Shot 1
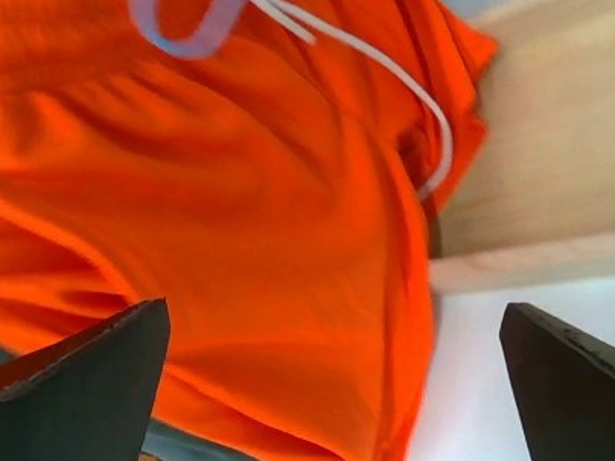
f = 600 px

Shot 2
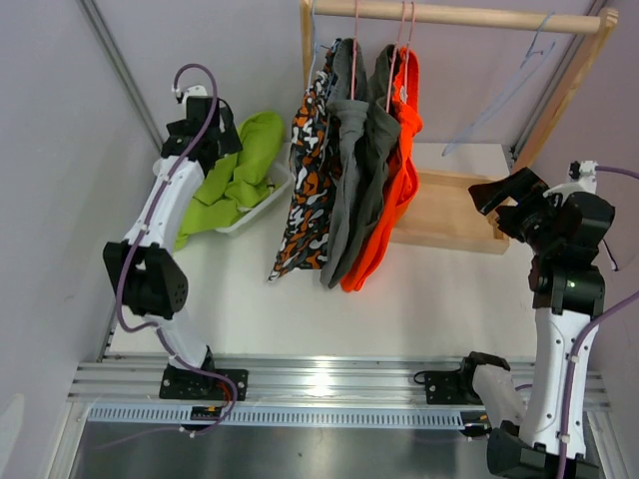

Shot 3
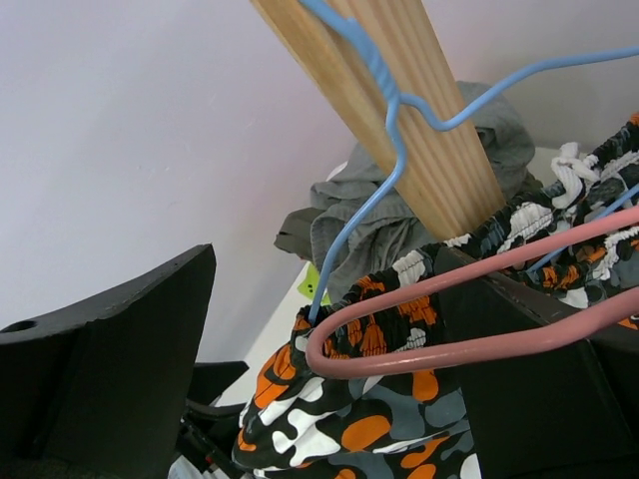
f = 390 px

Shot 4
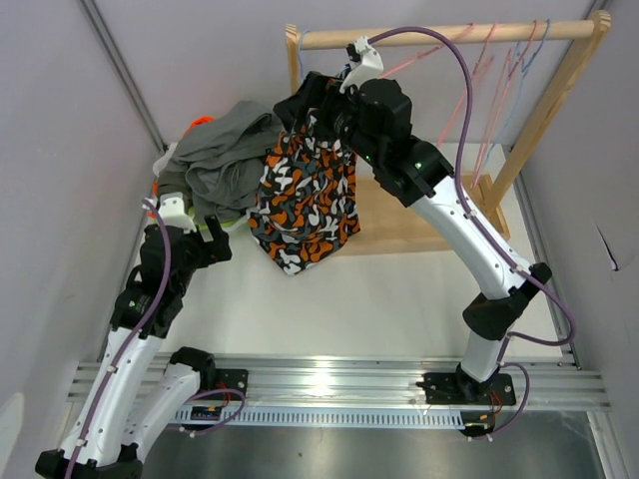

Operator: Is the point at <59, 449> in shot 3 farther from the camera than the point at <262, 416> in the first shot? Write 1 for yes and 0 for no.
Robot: 0
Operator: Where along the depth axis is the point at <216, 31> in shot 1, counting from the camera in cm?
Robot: 34.3 cm.
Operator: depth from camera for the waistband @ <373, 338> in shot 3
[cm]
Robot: 19.7 cm.
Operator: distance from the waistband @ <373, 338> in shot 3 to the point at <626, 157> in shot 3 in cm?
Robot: 15.9 cm.
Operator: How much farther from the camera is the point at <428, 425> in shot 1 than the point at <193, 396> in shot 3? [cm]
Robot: 9.3 cm.
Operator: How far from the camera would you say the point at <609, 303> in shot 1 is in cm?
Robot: 43.1 cm.
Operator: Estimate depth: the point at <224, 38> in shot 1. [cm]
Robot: 34.7 cm.
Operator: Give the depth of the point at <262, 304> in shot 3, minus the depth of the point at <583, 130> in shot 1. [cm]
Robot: 34.7 cm.
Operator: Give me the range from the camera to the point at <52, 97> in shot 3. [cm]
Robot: 49.5 cm.
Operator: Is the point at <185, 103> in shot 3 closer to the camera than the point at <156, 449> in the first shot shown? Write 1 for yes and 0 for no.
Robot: 0
